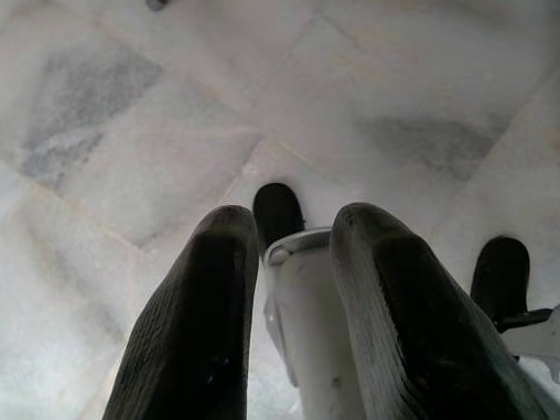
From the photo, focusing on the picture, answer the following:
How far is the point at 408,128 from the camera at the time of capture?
2.182 feet

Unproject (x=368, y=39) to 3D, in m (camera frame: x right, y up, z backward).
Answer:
(0.133, 0.256, -0.665)

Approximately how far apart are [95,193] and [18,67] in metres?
0.23

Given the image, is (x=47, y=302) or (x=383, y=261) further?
(x=47, y=302)

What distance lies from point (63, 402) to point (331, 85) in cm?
61.9

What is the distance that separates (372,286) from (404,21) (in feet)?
2.25

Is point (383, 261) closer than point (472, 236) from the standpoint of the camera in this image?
Yes

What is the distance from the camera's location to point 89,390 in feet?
2.19

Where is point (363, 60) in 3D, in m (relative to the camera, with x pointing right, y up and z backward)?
(0.124, 0.224, -0.665)

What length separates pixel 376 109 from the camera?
0.67m

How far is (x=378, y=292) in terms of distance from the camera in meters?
0.07

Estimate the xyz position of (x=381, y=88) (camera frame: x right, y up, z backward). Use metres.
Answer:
(0.152, 0.181, -0.665)

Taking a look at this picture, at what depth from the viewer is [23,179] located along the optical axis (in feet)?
2.19

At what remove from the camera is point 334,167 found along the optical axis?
66.4cm

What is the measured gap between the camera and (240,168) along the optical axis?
66.3 centimetres

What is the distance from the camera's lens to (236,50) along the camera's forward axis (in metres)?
0.66

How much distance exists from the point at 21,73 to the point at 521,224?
78.7 centimetres

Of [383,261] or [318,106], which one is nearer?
[383,261]

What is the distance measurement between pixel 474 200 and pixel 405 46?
0.25 m

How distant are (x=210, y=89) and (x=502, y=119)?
0.43m

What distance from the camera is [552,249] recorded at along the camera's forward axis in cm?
66.6
